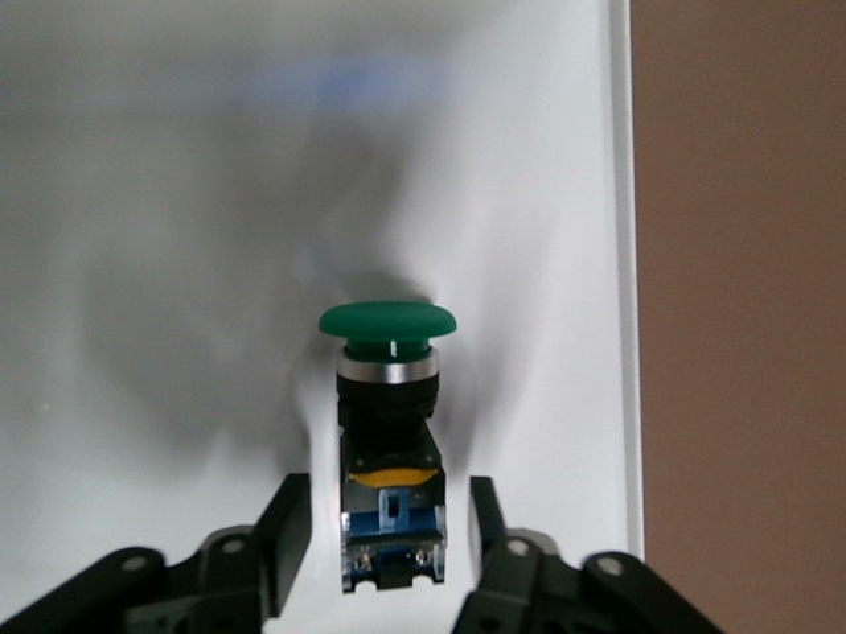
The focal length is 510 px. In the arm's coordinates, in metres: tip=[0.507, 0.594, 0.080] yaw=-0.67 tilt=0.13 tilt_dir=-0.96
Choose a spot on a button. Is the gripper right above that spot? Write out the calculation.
Button: at (387, 398)
Going straight down, the gripper lands at: (392, 505)
Error right in the image ≈ -0.002 m
Error up in the image ≈ 0.042 m
Image right, in the arm's axes = (cos(yaw), sin(yaw)) = (cos(-0.67), sin(-0.67)) = (0.784, -0.621)
Image up, in the arm's axes = (-sin(yaw), cos(yaw)) = (0.621, 0.784)
Move = error right × image right + error up × image up = -0.002 × (0.784, -0.621) + 0.042 × (0.621, 0.784) = (0.025, 0.034) m
Goal = tip + move = (0.507, 0.594) + (0.025, 0.034) = (0.532, 0.628) m
Distance to move = √(0.025² + 0.034²) = 0.042 m
Lined up (within 0.02 m)? 0.042 ≥ 0.02, so no
